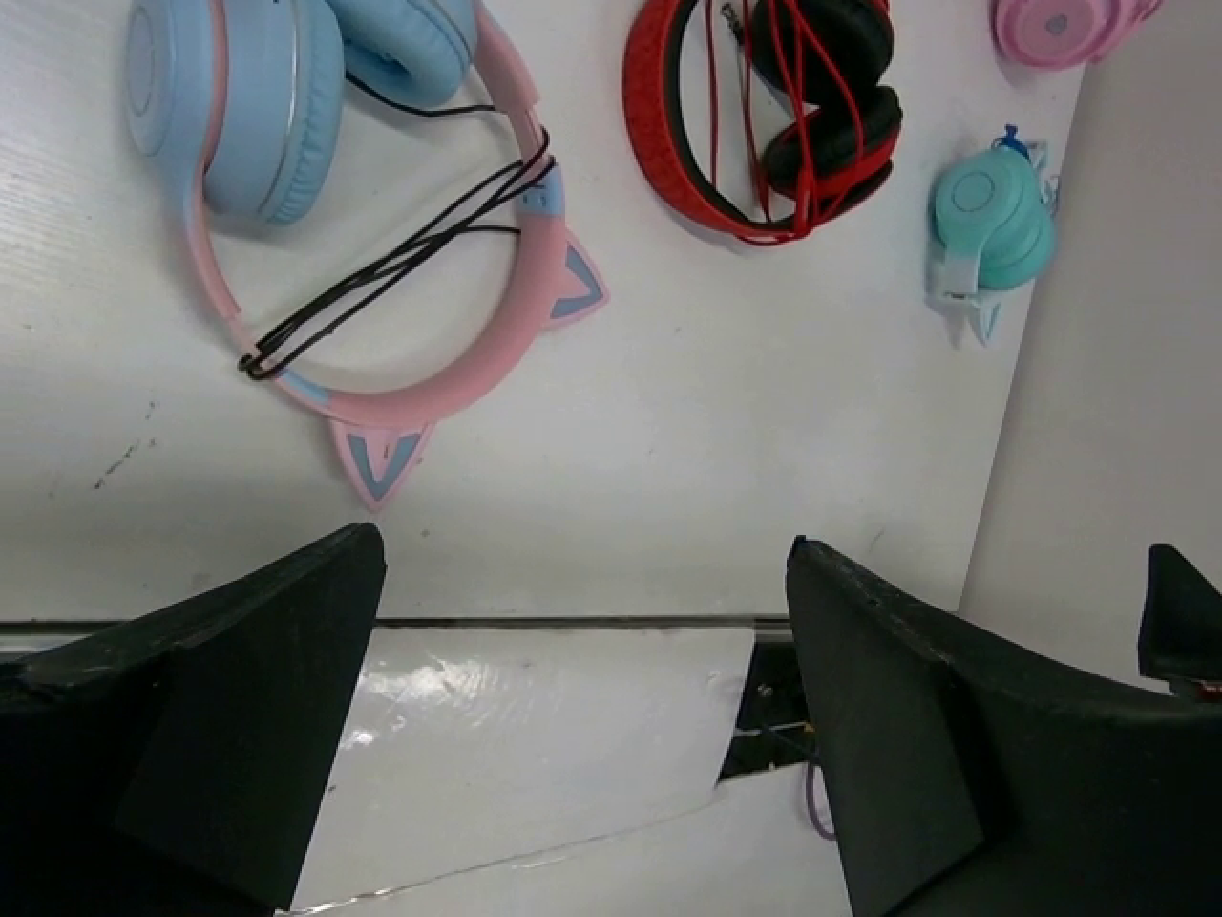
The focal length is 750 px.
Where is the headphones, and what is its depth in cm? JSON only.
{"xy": [235, 81], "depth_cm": 23.2}
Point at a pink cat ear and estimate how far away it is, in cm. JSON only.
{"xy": [379, 459], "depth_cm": 34.1}
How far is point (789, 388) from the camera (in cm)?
56.6
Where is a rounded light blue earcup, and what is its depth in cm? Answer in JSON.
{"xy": [273, 157], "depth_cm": 24.6}
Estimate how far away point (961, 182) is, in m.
0.628
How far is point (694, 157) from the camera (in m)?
0.416
